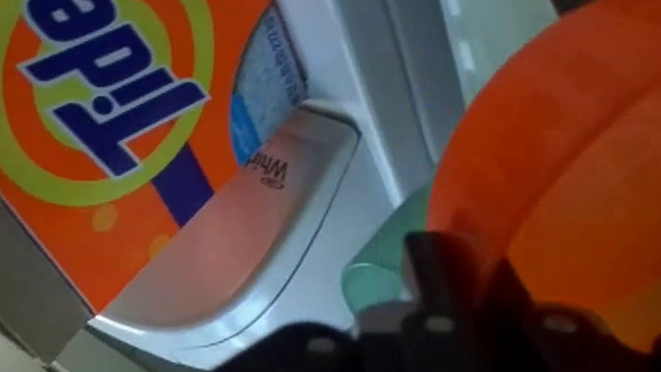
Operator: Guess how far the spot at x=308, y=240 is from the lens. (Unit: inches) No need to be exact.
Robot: 21 in
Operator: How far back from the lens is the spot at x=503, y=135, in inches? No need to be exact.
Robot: 6 in
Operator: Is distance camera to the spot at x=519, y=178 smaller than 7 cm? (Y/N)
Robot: N
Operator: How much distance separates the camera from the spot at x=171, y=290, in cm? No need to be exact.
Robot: 56 cm
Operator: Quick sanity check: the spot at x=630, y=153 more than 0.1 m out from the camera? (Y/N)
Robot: Y
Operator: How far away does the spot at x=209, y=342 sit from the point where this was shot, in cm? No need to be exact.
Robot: 55 cm
